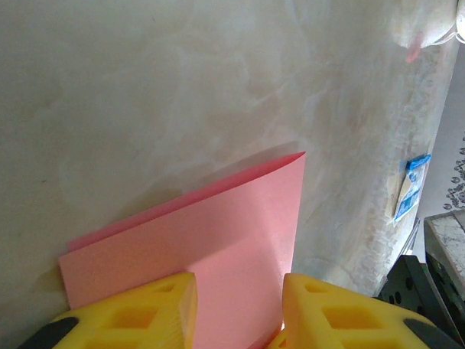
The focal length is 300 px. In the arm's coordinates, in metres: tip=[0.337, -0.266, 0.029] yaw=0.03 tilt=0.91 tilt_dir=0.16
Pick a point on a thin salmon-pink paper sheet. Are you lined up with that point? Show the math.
Thin salmon-pink paper sheet: pixel (229, 232)
Spot straight below the gripper: (205, 269)
Error right in the picture ≈ 0.011 m
Error up in the picture ≈ 0.010 m
Picture right, in the arm's axes = (cos(yaw), sin(yaw)) = (cos(0.03), sin(0.03)) = (1.000, 0.030)
Picture up, in the arm's axes = (-sin(yaw), cos(yaw)) = (-0.030, 1.000)
Move = error right × picture right + error up × picture up = 0.011 × (1.000, 0.030) + 0.010 × (-0.030, 1.000) = (0.011, 0.010) m
New position = tip + move = (0.337, -0.266) + (0.011, 0.010) = (0.348, -0.256) m
Length of the move = √(0.011² + 0.010²) = 0.015 m
Lined up (within 0.02 m)? 0.015 < 0.02, so yes
